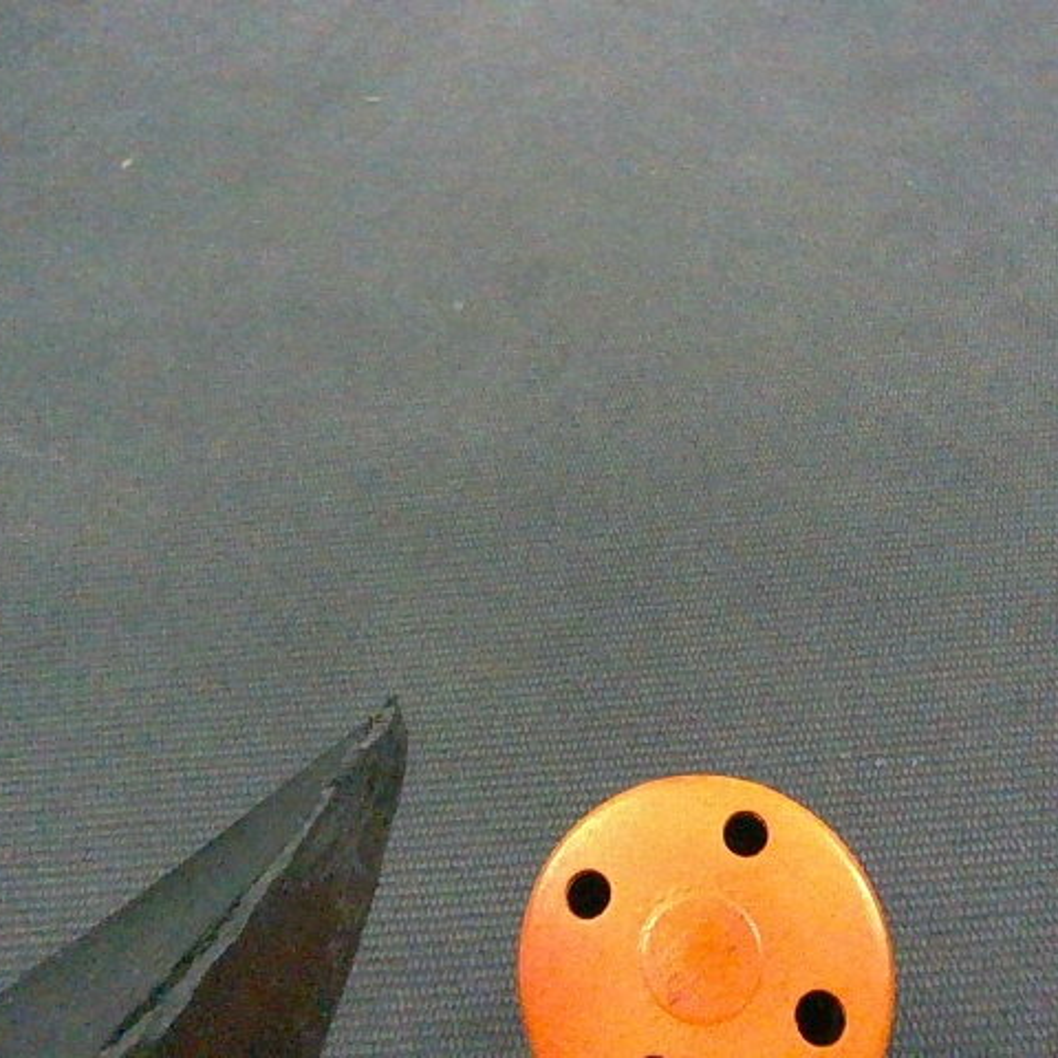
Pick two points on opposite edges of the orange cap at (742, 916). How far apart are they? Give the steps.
True size ≈ 4.4 cm
Edge pixels: (525, 916), (884, 916)
Size in the image = 884 - 525 = 359 px
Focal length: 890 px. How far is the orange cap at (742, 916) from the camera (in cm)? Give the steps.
Distance from the camera = focal length * true size / size in the image = 890 * 4.4 / 359 = 10.9 cm
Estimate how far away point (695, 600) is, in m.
0.226
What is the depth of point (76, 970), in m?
0.064
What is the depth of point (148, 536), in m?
0.253
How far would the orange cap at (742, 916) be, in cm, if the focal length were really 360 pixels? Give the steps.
Distance from the camera = focal length * true size / size in the image = 360 * 4.4 / 359 = 4.4 cm
